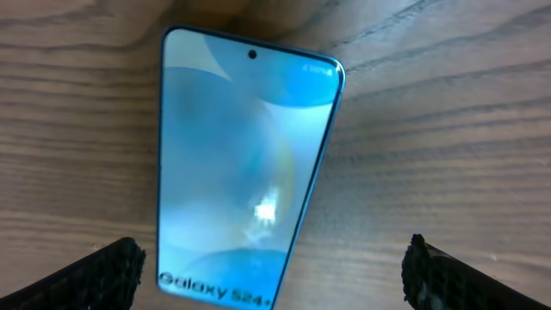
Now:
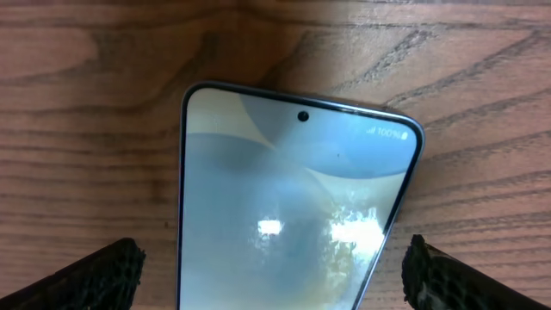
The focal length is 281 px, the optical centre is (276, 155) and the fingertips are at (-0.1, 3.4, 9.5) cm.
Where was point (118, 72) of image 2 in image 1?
[112, 16]
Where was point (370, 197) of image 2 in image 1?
[307, 124]
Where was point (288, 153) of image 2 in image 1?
[243, 85]
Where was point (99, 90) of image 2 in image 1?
[97, 31]
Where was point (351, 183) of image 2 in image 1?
[291, 112]
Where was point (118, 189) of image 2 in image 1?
[110, 117]
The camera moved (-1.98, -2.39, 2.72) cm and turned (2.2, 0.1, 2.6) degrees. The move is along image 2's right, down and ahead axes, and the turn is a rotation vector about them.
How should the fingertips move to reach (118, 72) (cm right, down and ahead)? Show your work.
Same point in image 1: (112, 16)
Lens distortion: small
Without the rotation = (112, 16) rotated by (-2.2, -0.1, -2.6) degrees = (108, 36)
Shift in y = 36 - 72 = -36 px
Pixels from centre = 36 - 155 = -119 px
Depth = (focal length * move down - pixels from centre * move ahead) / shift = (281 * (-2.39) - (-119) * 2.72) / (-36) = (-671.59 - (-323.68)) / (-36) = -347.91 / (-36) = 9.7 cm
Right of the camera = (x - centre x) * depth / focal length = (118 - 276) * 9.7 / 281 = -5.5 cm
Down from the camera = (y - centre y) * depth / focal length = (72 - 155) * 9.7 / 281 = -2.9 cm
From the fingertips = (right, down, depth) - fingertips = (-5.5, -2.9, 9.7) - (-0.1, 3.4, 9.5) = (-5.4, -6.3, 0.2) cm
Is that point where the fingertips would close? no
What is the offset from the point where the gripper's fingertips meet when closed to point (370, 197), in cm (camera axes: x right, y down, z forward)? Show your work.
Same point in image 1: (307, 124)
Lens distortion: small
Without the rotation = (307, 124) rotated by (-2.2, -0.1, -2.6) degrees = (305, 134)
Shift in x = 305 - 370 = -65 px
Pixels from centre = 305 - 276 = 29 px
Depth = (focal length * move right - pixels from centre * move ahead) / shift = (281 * (-1.98) - 29 * 2.72) / (-65) = (-556.38 - 78.88) / (-65) = -635.26 / (-65) = 9.8 cm
Right of the camera = (x - centre x) * depth / focal length = (370 - 276) * 9.8 / 281 = 3.3 cm
Down from the camera = (y - centre y) * depth / focal length = (197 - 155) * 9.8 / 281 = 1.5 cm
From the fingertips = (right, down, depth) - fingertips = (3.3, 1.5, 9.8) - (-0.1, 3.4, 9.5) = (3.4, -1.9, 0.3) cm
Is that point where the fingertips would close? maybe
